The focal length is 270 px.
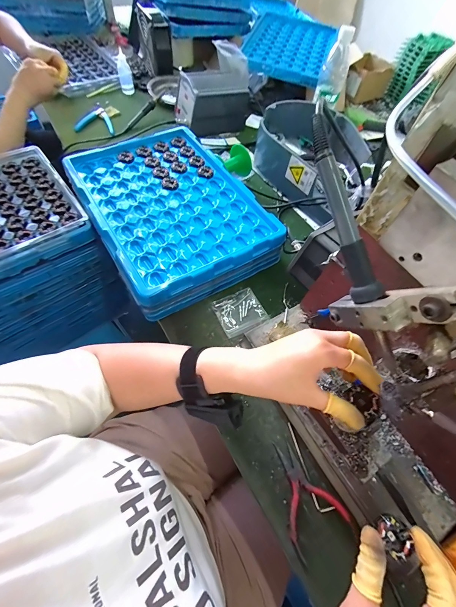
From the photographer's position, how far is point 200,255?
0.442 meters

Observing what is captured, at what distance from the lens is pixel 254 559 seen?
423mm

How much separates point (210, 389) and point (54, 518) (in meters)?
0.156

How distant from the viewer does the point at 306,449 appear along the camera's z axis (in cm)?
35.5

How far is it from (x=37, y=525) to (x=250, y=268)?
1.322ft

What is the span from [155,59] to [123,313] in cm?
75.7

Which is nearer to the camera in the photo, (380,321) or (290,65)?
(380,321)

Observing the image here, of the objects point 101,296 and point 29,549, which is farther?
point 101,296

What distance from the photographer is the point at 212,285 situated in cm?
44.3

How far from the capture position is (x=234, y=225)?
48.2 cm

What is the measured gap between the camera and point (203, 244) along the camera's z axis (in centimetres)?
45.1

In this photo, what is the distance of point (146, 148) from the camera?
56.3cm

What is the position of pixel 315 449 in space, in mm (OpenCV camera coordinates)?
(105, 175, 323)

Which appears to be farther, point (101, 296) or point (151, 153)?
point (101, 296)

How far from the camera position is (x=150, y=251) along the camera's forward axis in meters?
0.438

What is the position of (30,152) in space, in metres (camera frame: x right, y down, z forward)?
(-0.416, -0.317, 0.570)

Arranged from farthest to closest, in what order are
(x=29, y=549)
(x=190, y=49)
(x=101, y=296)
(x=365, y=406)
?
(x=190, y=49), (x=101, y=296), (x=365, y=406), (x=29, y=549)

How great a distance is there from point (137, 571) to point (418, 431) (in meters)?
0.316

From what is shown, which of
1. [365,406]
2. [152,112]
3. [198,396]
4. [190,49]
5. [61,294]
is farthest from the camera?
[190,49]

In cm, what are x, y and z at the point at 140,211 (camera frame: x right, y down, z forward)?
(-15.5, -16.4, 48.1)

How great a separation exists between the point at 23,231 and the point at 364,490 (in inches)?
24.58

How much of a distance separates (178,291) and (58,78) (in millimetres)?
653

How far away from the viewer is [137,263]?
42.1cm
